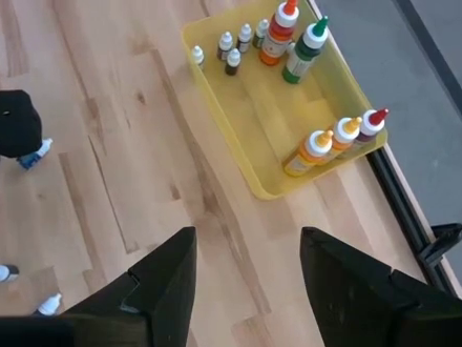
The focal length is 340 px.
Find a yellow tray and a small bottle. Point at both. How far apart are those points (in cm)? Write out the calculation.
Yellow tray: pixel (268, 110), depth ≈ 49.8 cm
Small bottle: pixel (316, 145), depth ≈ 38.6 cm
Gap across the image ≈ 7.5 cm
Depth gap = 49.8 - 38.6 = 11.2 cm
Straight-line distance = √(gap across the image² + depth gap²) = √(7.5² + 11.2²) = 13.5 cm
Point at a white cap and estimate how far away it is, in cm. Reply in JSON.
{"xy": [235, 56], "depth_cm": 46.8}
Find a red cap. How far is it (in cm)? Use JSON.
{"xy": [377, 116], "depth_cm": 39.6}
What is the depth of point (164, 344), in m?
0.069
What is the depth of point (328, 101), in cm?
51.2
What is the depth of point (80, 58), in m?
0.484
